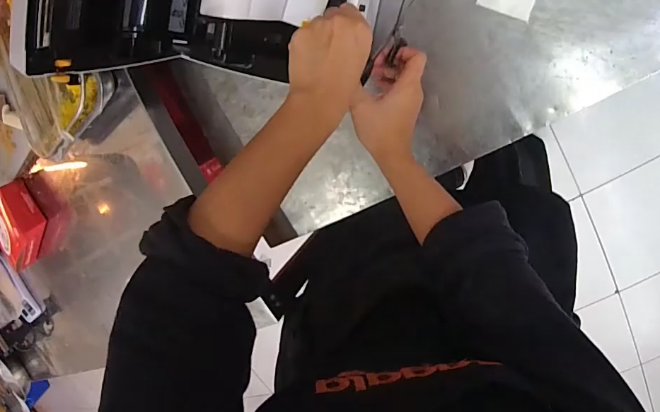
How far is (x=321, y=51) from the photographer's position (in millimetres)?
334

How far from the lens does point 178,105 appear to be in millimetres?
570

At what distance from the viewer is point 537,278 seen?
0.32m

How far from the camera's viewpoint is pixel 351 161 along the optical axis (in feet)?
1.74

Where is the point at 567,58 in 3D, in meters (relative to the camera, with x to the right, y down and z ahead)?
(0.252, -0.155, 0.394)

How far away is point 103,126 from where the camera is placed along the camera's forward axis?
0.56 metres

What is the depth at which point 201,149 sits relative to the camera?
57.6 centimetres

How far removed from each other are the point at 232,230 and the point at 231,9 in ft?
0.75

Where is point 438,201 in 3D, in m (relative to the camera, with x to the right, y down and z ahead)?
(0.096, -0.003, 0.379)

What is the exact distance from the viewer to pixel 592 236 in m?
1.16

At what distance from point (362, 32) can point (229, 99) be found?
270mm

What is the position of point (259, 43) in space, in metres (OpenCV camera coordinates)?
(-0.091, -0.198, 0.504)

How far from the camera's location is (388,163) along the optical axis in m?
0.41

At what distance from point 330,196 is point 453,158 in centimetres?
16.5

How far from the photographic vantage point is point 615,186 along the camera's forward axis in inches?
42.08
